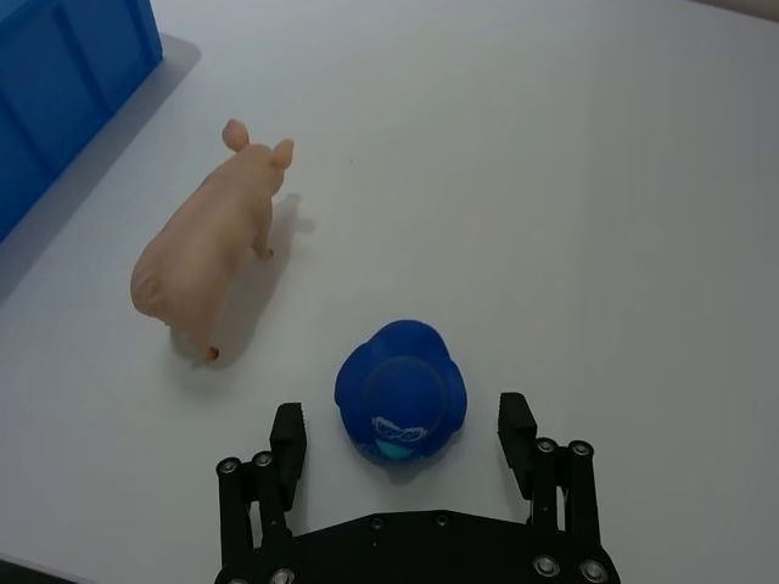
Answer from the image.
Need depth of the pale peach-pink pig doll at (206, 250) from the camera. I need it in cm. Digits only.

16.2

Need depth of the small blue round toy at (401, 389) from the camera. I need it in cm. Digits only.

15.0

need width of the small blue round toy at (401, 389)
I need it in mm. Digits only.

47

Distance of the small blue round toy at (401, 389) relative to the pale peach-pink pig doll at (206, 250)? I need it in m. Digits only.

0.080

